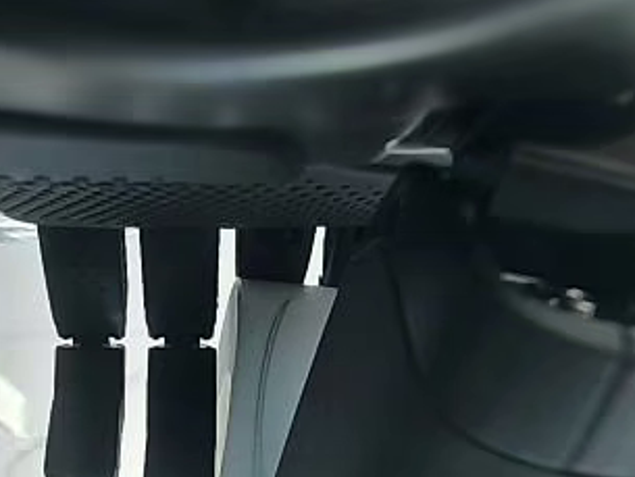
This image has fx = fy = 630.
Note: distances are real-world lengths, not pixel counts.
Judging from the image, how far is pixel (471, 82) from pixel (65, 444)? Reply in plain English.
Approximately 12 cm.
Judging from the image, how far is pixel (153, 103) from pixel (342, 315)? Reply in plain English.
Approximately 3 cm.
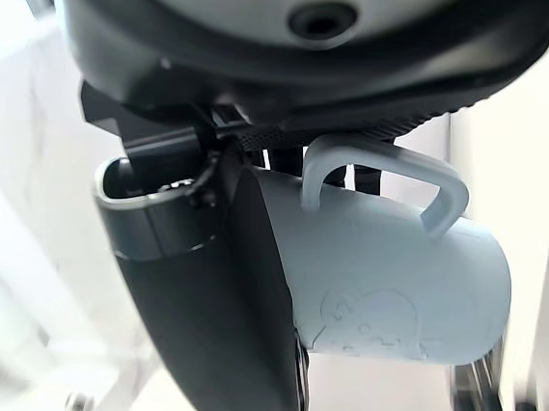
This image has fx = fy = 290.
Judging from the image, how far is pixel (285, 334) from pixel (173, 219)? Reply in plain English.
Approximately 4 cm.
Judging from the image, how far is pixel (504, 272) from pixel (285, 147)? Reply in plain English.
Approximately 9 cm.
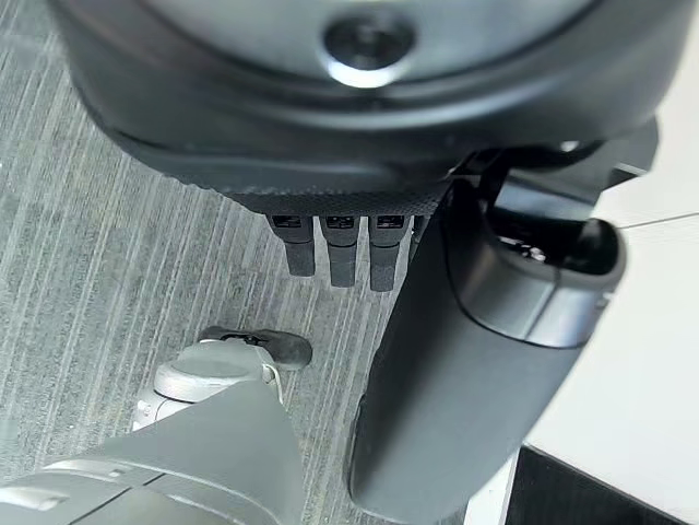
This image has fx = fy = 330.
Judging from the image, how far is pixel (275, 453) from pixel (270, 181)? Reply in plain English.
Approximately 18 cm.
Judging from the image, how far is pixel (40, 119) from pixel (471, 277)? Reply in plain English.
Approximately 68 cm.
